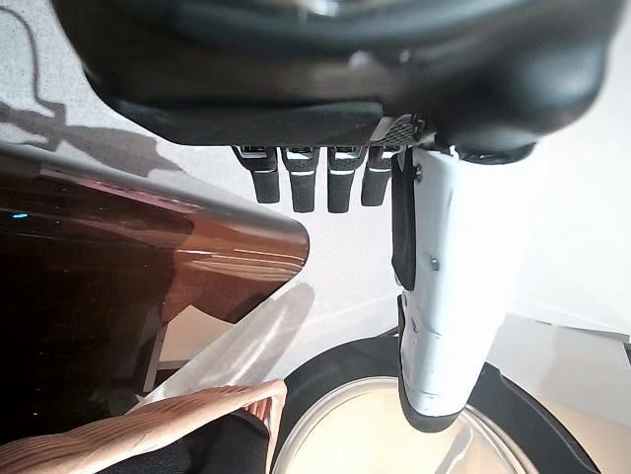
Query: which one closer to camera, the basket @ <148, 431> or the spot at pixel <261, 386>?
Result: basket @ <148, 431>
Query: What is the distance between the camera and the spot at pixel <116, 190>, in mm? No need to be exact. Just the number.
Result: 176
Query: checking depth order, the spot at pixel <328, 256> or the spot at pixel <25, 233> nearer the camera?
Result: spot at pixel <25, 233>
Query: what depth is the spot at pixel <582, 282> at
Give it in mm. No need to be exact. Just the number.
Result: 1126
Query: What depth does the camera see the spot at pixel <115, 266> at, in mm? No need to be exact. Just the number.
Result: 196
